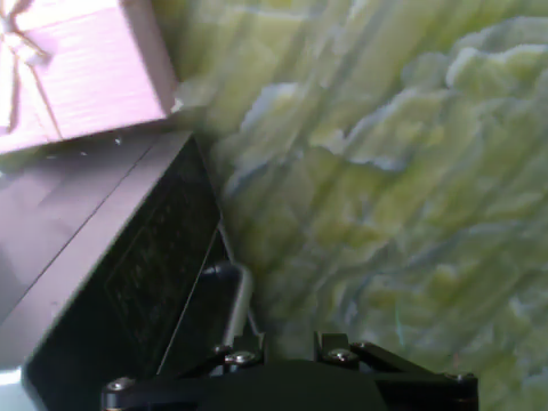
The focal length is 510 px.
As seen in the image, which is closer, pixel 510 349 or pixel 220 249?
pixel 220 249

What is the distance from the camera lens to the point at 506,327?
470 mm

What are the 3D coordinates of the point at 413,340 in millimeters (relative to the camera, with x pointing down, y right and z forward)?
(128, 133, 484)

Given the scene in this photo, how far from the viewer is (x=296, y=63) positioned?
0.397 m

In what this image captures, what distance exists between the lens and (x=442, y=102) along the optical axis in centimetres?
39.8

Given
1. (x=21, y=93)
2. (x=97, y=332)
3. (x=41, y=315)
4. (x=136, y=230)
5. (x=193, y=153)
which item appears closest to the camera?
(x=41, y=315)

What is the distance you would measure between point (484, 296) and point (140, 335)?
0.323 metres

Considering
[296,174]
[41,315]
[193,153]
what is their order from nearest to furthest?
[41,315] < [193,153] < [296,174]

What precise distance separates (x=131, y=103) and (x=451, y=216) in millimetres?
271

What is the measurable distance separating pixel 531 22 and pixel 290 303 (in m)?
0.305

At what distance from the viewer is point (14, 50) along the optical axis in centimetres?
32.9

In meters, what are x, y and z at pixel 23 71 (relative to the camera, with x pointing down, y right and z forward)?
(-0.084, -0.157, 0.334)

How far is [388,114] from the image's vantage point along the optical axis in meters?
0.405

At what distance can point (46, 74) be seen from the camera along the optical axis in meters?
0.336

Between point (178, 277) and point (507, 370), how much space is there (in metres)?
0.346

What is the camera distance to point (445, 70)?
0.388 metres

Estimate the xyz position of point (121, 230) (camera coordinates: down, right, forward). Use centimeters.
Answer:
(1.2, -7.7, 26.5)

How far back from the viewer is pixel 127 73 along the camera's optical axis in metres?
0.337

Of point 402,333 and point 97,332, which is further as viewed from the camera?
point 402,333

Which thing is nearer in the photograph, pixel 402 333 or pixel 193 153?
pixel 193 153

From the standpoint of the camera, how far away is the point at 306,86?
1.320 feet

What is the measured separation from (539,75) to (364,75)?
0.132 meters

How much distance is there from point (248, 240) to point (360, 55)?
183mm
